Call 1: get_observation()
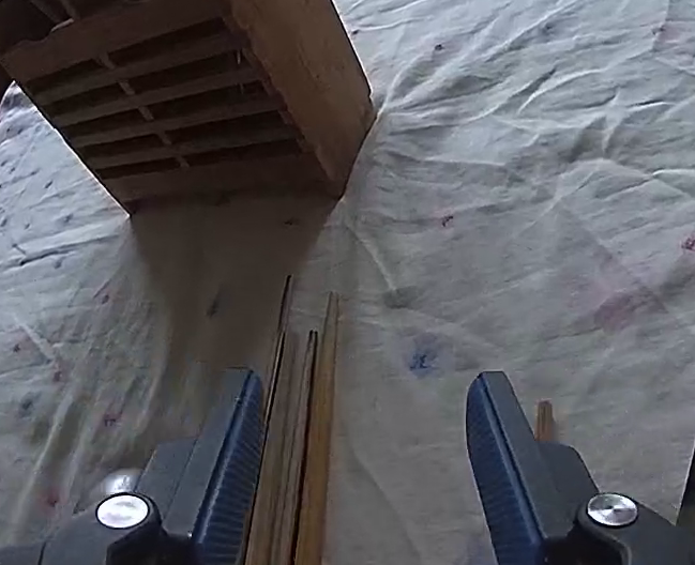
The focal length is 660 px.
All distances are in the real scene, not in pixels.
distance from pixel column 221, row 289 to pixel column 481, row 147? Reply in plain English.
Estimated: 12.4 cm.

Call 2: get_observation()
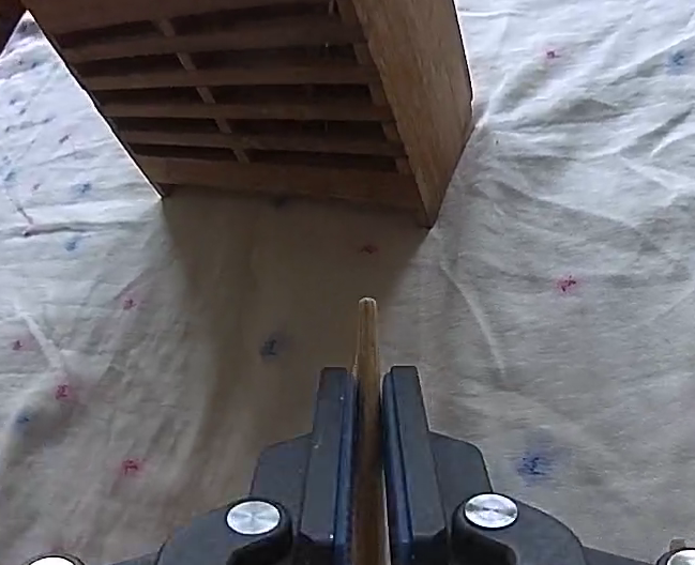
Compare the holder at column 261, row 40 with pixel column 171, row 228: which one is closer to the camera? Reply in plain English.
That's the holder at column 261, row 40.

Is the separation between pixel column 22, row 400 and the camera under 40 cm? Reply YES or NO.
YES.

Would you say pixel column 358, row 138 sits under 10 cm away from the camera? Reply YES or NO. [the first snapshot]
NO.

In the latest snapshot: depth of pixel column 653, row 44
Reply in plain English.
Maybe 25.5 cm.

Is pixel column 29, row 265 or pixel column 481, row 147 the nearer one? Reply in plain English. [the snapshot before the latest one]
The closer one is pixel column 481, row 147.

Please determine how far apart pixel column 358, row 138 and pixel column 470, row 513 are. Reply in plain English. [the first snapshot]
They're about 18.3 cm apart.

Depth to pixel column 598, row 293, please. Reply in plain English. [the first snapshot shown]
Depth: 20.0 cm.

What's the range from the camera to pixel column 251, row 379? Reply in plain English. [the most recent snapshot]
22.1 cm, roughly.

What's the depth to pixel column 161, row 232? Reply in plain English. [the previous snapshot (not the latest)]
32.6 cm from the camera.

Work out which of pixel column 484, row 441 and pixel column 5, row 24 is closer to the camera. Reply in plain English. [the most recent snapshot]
Pixel column 484, row 441 is closest.

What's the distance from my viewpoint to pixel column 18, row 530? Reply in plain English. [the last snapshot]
Looks like 21.2 cm.

